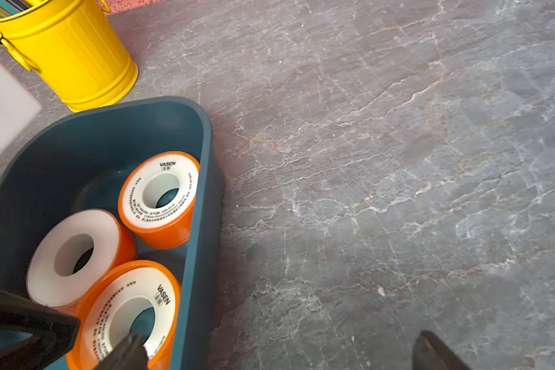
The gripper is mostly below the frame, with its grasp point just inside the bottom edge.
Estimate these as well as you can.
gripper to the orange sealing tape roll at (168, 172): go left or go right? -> left
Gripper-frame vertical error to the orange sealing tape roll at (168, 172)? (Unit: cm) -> down 3.6 cm
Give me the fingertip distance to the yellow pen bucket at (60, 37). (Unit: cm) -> 34.2 cm
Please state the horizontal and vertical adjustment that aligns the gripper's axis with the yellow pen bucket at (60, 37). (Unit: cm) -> left 20.7 cm / up 4.9 cm
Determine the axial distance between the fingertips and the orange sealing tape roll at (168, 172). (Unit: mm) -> 174 mm
